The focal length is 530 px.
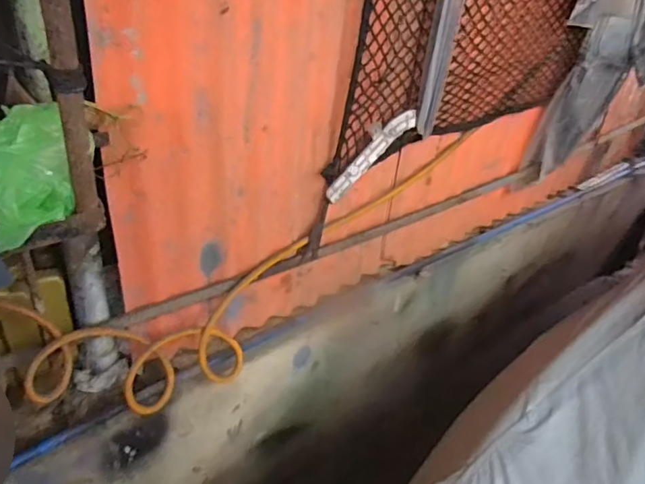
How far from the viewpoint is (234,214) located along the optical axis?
3.497ft

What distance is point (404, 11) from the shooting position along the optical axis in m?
1.046

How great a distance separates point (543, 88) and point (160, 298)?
1172mm

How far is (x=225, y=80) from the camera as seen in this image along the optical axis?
0.910 meters

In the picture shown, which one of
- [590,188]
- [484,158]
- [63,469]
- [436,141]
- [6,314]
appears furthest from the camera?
[590,188]

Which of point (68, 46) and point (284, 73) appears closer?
point (68, 46)

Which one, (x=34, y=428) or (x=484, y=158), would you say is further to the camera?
(x=484, y=158)

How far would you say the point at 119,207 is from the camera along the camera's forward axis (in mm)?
880

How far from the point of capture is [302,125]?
1.058m

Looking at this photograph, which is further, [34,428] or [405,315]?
[405,315]

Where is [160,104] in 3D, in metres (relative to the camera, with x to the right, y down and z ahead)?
(-0.262, -0.223, 0.852)

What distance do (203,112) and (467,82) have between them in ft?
2.188

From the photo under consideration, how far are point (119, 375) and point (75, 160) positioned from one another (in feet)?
2.203

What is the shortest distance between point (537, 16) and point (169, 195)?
1014 mm

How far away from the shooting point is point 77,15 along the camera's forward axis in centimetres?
71.2

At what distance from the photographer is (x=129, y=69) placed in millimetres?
793

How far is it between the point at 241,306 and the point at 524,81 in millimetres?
958

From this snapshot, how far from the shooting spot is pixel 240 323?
1.183m

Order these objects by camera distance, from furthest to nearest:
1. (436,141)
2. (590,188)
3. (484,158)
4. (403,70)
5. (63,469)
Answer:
(590,188) > (484,158) > (436,141) > (403,70) > (63,469)

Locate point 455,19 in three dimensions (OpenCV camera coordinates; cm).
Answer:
(27.6, -46.2, 112.8)

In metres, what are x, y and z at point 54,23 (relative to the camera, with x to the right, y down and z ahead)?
(-0.210, -0.171, 0.407)

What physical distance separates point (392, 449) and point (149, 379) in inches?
41.93

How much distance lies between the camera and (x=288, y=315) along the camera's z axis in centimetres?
126.5
